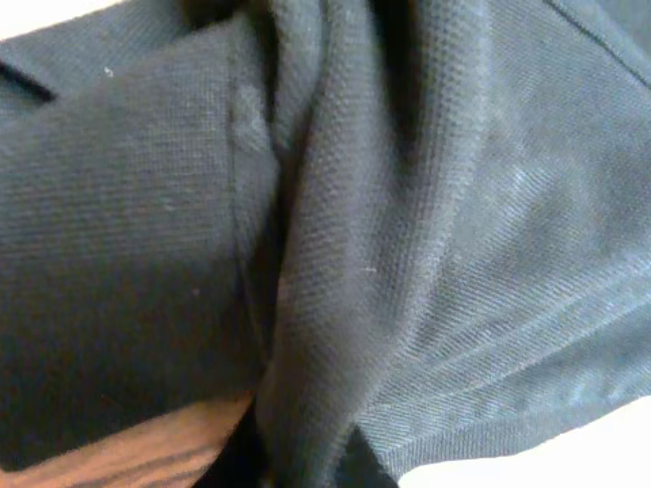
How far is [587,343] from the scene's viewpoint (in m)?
0.122

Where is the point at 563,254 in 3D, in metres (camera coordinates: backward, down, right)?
(-0.099, 0.002, 0.052)

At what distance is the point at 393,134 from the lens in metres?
0.066

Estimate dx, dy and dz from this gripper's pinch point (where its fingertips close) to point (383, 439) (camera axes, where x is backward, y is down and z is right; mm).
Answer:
(-12, 14, 20)

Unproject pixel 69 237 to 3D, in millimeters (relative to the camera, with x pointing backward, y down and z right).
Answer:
(-66, -1, -40)

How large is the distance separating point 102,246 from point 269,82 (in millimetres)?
36

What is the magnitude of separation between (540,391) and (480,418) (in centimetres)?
1.8

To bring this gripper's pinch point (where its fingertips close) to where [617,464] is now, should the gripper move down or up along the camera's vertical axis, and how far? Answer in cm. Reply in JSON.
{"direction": "down", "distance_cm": 3.7}

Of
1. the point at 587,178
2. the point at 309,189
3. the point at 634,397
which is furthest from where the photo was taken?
the point at 634,397

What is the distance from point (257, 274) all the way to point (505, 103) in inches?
2.46

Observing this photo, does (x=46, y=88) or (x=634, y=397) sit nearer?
(x=46, y=88)

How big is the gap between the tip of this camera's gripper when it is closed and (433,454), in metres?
0.045

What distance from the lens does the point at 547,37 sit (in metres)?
0.099

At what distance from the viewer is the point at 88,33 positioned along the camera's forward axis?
0.087m

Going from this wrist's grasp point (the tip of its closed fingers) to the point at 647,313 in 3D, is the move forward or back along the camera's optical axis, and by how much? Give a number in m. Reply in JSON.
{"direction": "forward", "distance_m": 0.032}

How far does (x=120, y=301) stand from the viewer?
0.228 feet

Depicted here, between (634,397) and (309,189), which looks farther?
(634,397)

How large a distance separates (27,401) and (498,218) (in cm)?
9.5

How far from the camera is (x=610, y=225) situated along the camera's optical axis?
0.341 feet

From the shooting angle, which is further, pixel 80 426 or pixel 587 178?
pixel 587 178

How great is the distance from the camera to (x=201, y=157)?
0.209 feet

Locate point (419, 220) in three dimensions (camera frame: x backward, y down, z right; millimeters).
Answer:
(-67, -4, 14)

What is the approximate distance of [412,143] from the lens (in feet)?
0.215

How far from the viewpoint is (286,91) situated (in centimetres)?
6.1

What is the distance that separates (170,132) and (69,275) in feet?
0.093

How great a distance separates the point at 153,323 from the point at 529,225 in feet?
0.253

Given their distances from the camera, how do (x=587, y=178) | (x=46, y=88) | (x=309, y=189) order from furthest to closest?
(x=587, y=178) > (x=46, y=88) > (x=309, y=189)
